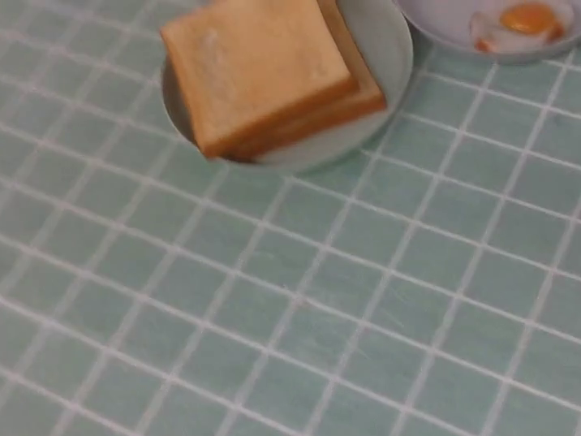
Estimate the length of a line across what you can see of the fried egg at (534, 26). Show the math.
Physical size ≈ 7.4 cm
Edges: (469, 26), (570, 26)
Size in the image = 570 - 469 = 101 px
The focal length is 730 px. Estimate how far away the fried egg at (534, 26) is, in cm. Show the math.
Depth = focal length · physical size / size in the image = 730 · 7.4 / 101 = 53.5 cm
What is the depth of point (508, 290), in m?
0.467
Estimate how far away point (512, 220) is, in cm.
48.9
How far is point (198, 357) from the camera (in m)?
0.473
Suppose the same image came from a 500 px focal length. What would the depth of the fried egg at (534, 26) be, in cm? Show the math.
Depth = focal length · physical size / size in the image = 500 · 7.4 / 101 = 36.6 cm
